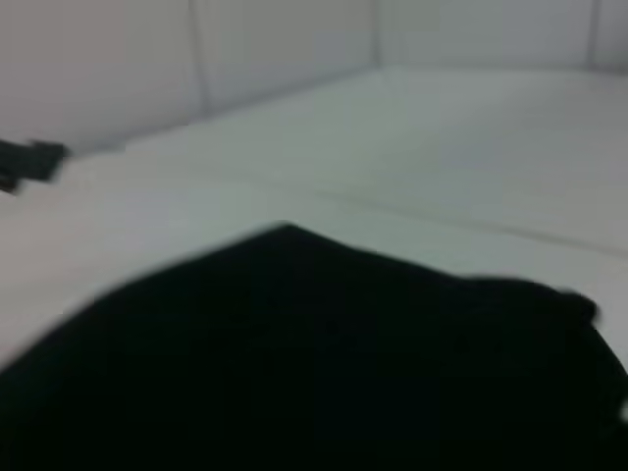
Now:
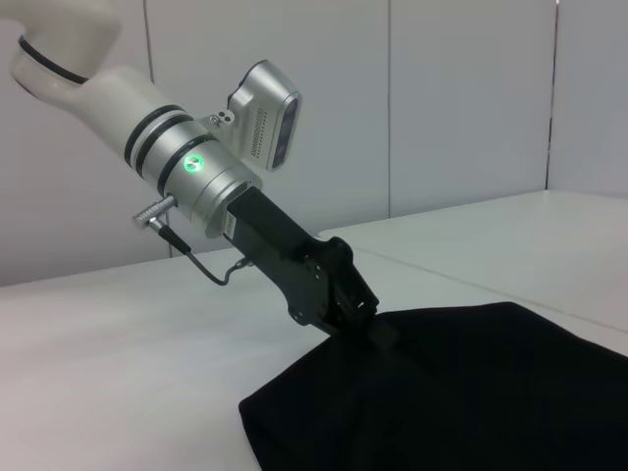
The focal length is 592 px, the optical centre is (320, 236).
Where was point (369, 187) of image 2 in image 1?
[191, 97]
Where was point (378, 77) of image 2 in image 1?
out of view
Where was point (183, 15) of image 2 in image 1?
out of view
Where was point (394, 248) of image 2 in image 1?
[221, 166]
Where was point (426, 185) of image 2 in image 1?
[257, 88]
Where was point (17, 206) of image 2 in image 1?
out of view
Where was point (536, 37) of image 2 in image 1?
out of view
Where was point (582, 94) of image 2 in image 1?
out of view
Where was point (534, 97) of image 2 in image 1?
out of view
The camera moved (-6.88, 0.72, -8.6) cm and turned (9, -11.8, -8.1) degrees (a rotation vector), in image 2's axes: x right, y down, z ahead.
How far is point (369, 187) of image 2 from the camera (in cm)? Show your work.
Same point in image 1: (191, 97)
Lens distortion: small
With the camera's turn undone = (191, 97) rotated by (-9, 11.8, 8.1) degrees = (330, 187)
Parallax in x = 330 - 369 = -39 px
Pixels from centre = 330 - 320 = 10 px
Depth = (focal length · move right - pixels from centre · move ahead) / parallax = (592 · (-6.88) - 10 · (-8.6)) / (-39) = (-4072.96 - (-86)) / (-39) = -3986.96 / (-39) = 102.2 cm
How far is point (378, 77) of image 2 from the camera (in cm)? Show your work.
Same point in image 1: out of view, so can't triangulate
Depth by eye ≈ 99.9 cm
